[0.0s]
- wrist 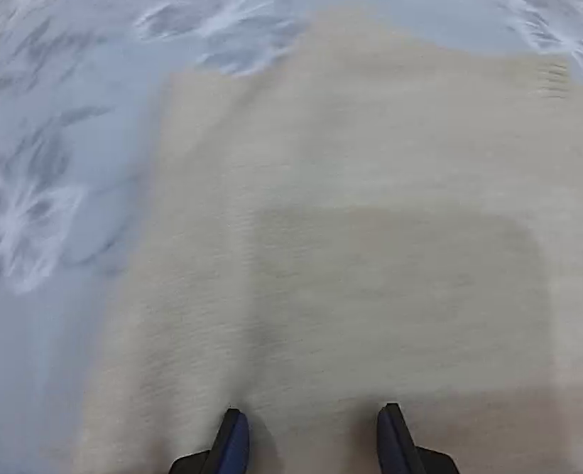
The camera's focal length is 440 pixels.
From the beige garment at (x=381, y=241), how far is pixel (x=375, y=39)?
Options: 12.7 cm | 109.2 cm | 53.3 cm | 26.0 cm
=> 12.7 cm
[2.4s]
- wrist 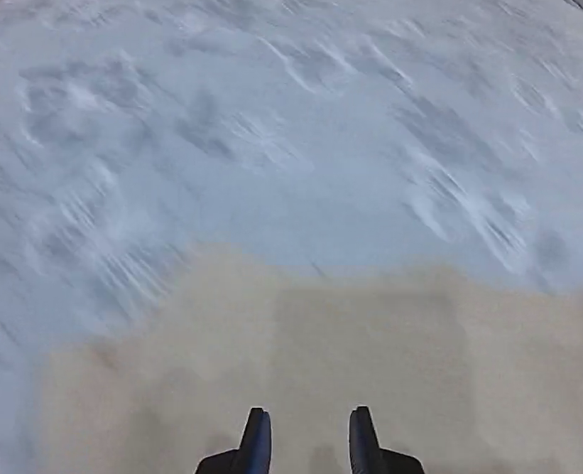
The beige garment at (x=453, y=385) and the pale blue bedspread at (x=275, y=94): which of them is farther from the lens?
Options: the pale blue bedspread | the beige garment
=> the pale blue bedspread
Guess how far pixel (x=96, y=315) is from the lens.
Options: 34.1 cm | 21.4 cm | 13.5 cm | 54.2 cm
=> 21.4 cm
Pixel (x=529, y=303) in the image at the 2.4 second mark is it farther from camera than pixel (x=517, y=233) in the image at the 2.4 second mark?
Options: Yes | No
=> No
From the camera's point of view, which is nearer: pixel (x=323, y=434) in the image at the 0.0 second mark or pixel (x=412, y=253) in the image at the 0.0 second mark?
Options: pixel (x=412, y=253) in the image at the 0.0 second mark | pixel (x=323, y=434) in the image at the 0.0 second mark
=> pixel (x=323, y=434) in the image at the 0.0 second mark
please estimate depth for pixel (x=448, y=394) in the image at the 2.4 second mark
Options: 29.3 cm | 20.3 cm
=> 20.3 cm
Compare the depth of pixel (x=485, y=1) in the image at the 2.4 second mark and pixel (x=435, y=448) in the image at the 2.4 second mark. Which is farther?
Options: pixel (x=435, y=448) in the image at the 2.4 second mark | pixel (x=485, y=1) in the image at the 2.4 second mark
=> pixel (x=485, y=1) in the image at the 2.4 second mark
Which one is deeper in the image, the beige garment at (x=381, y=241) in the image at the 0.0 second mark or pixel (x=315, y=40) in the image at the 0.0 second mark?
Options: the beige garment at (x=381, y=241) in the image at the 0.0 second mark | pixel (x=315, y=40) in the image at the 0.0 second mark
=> pixel (x=315, y=40) in the image at the 0.0 second mark
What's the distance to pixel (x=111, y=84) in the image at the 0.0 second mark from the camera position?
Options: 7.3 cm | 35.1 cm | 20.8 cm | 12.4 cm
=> 20.8 cm
